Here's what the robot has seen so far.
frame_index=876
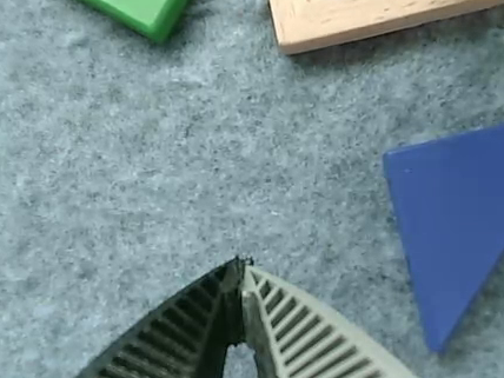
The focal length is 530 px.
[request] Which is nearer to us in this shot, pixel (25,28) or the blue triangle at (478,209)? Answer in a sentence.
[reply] The closer one is the blue triangle at (478,209).
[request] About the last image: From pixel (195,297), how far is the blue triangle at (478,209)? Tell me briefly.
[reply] Estimated: 65 mm.
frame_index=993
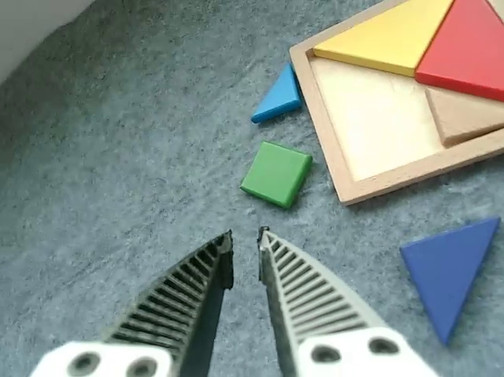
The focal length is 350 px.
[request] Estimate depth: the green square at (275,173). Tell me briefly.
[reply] 216 mm.
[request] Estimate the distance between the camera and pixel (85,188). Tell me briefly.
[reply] Looks like 297 mm.
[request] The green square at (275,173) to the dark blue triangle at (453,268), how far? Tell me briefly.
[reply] Looks like 104 mm.
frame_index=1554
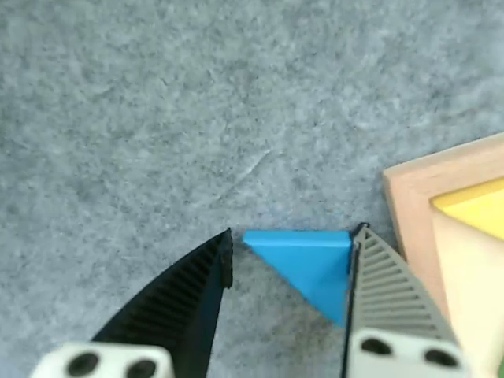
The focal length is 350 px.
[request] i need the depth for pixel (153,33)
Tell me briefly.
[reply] Maybe 98 mm.
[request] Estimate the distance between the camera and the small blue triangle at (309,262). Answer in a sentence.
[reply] I'd say 116 mm.
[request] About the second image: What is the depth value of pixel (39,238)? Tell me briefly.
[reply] Maybe 301 mm.
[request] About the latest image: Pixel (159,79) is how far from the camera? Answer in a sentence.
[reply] I'd estimate 103 mm.
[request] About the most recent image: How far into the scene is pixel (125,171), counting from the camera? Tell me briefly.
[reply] Depth: 113 mm.
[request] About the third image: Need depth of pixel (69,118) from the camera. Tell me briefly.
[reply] Estimated at 108 mm.
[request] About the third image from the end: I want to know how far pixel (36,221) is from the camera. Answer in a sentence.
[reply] Its depth is about 148 mm.
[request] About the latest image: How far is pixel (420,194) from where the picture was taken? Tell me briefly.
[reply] 105 mm or so.
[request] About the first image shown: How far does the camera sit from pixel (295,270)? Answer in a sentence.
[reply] It's 132 mm away.
